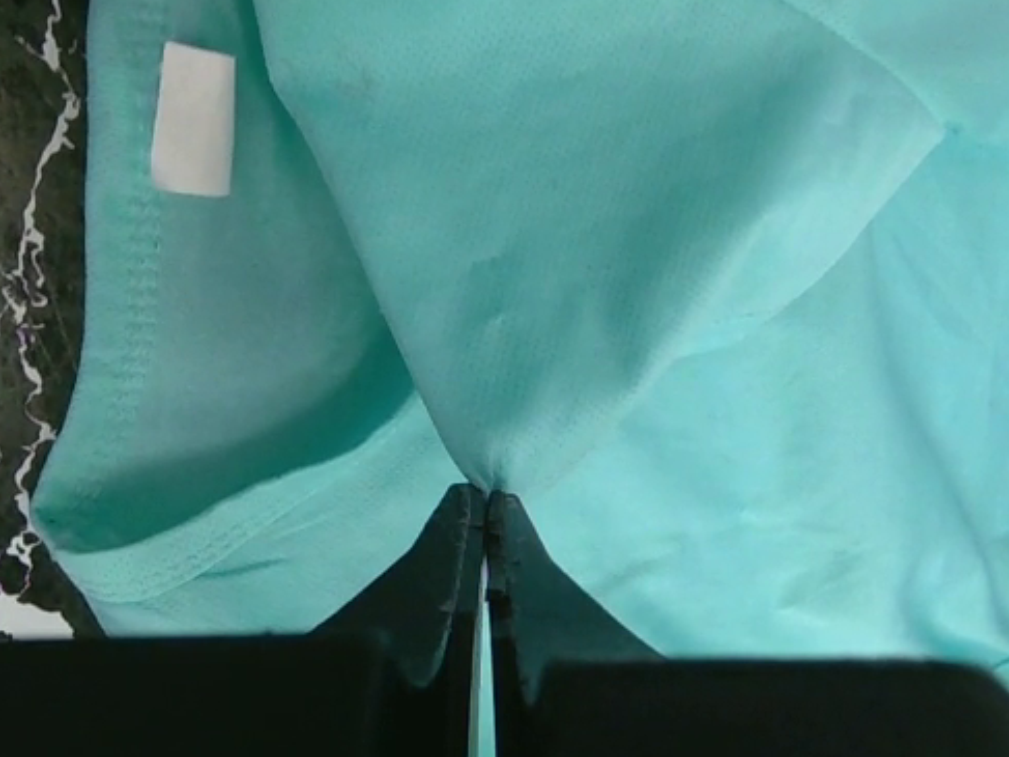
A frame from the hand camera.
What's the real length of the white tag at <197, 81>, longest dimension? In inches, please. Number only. 1.0
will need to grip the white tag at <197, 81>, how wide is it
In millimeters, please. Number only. 14
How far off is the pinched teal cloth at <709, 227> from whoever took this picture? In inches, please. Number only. 6.6
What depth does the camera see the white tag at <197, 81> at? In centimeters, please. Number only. 15.0
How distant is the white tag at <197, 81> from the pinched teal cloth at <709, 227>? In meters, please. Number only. 0.105
